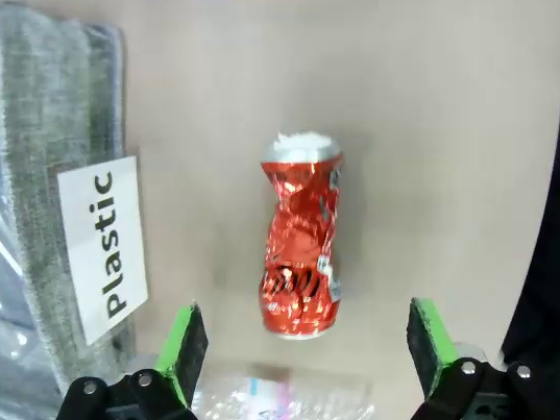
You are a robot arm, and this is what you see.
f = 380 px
distance from the crushed red can near (x=299, y=235) to the spot at (x=384, y=120) - 9.8 centimeters
the crushed red can near (x=299, y=235) z-depth - 22.4 centimeters
depth of the spot at (x=204, y=48) - 23.1 centimeters
shallower of the spot at (x=277, y=218) and the spot at (x=139, y=293) - the spot at (x=277, y=218)
